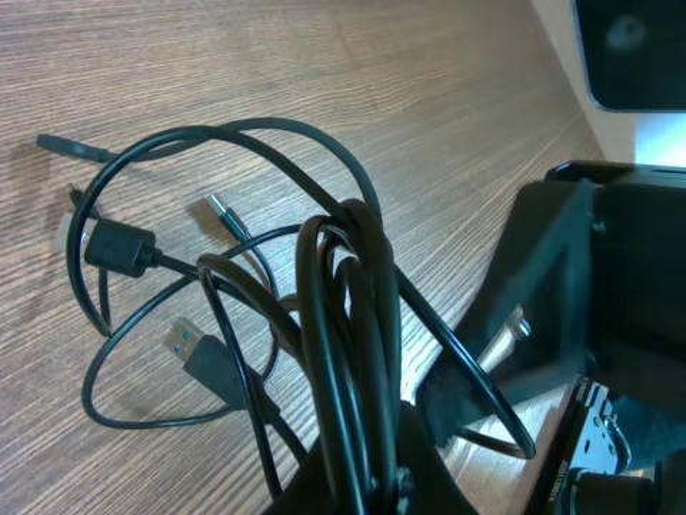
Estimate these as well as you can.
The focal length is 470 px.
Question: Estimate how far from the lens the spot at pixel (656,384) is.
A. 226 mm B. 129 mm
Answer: B. 129 mm

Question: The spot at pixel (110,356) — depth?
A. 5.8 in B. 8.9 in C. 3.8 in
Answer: B. 8.9 in

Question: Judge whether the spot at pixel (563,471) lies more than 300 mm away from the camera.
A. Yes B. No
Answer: A. Yes

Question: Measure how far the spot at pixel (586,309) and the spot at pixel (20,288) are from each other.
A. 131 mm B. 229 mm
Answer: B. 229 mm

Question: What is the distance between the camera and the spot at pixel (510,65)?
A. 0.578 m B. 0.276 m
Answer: A. 0.578 m

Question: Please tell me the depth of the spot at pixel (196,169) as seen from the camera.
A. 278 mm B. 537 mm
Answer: A. 278 mm

